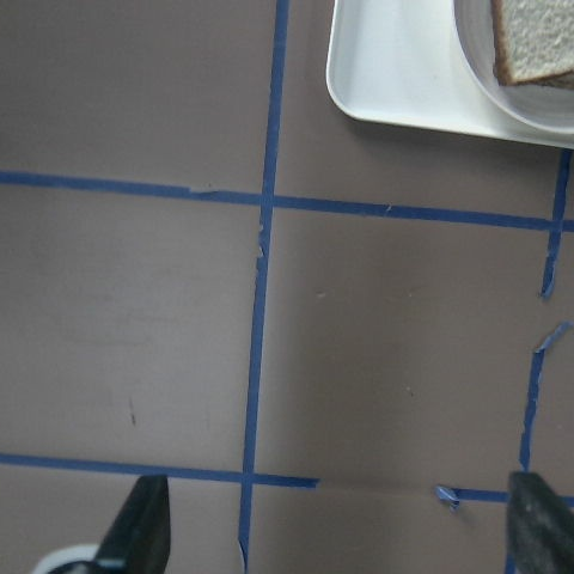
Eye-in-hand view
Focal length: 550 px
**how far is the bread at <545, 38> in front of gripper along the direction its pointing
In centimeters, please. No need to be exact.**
Approximately 27 centimeters.

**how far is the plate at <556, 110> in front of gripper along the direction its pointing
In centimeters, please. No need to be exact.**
Approximately 31 centimeters.

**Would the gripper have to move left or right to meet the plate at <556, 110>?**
Should be right.

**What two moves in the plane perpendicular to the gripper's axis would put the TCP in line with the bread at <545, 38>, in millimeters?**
The sideways and vertical offset from the gripper's axis to the bread at <545, 38> is 174 millimeters to the right and 213 millimeters up.

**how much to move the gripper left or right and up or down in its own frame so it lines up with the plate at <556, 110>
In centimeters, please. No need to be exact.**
The alignment correction needed for the plate at <556, 110> in the end effector's frame is 20 centimeters to the right and 17 centimeters up.

